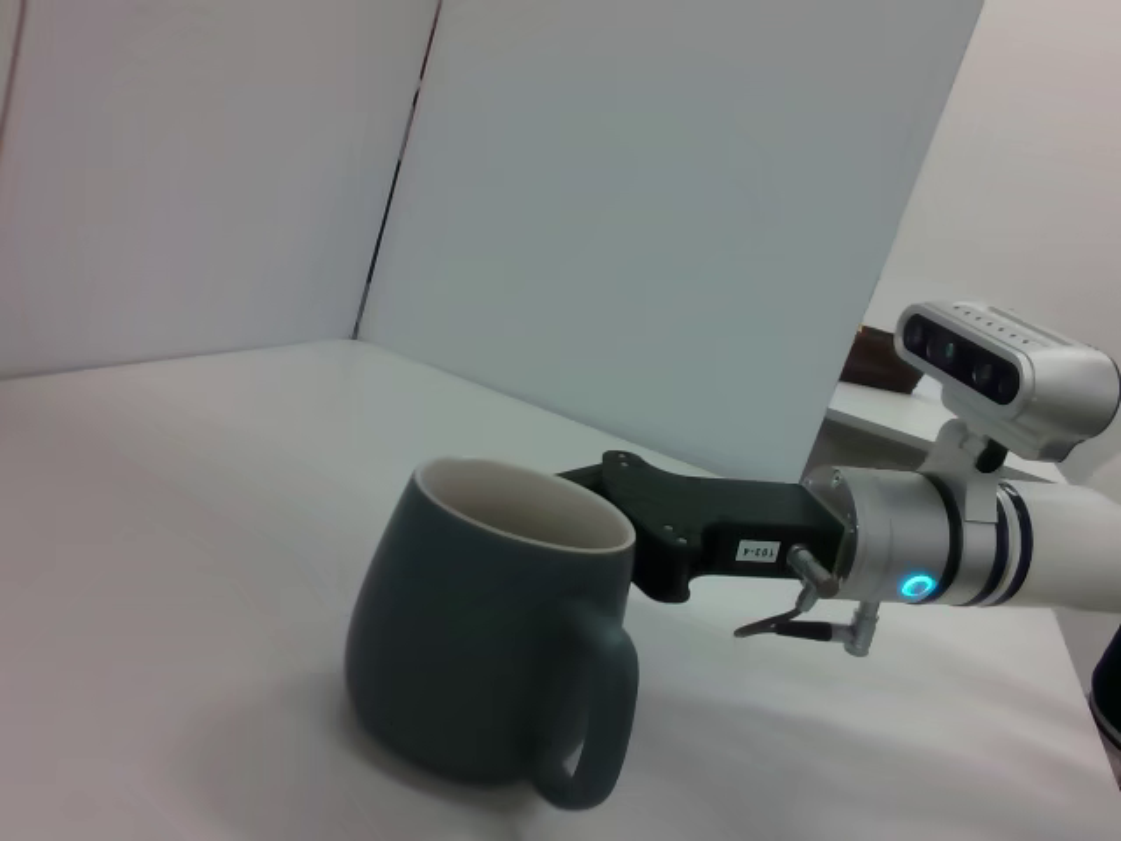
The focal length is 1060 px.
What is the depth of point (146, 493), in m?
0.501
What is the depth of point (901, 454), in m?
1.704
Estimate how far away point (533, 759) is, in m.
0.349
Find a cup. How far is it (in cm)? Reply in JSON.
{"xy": [493, 657], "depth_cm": 33.3}
